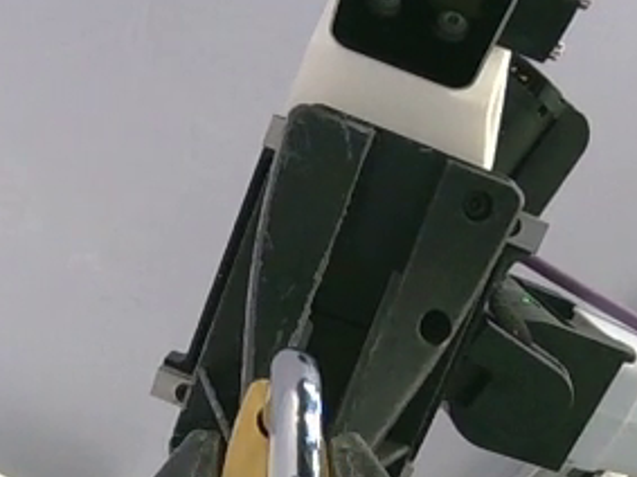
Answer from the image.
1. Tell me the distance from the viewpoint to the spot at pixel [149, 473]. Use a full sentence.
The camera's distance to the spot at pixel [149, 473] comes out to 70.4 cm.
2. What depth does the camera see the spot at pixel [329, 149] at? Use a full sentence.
In this image, the depth of the spot at pixel [329, 149] is roughly 21.8 cm.
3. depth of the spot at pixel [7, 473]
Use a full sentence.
The scene depth at the spot at pixel [7, 473] is 66.5 cm.
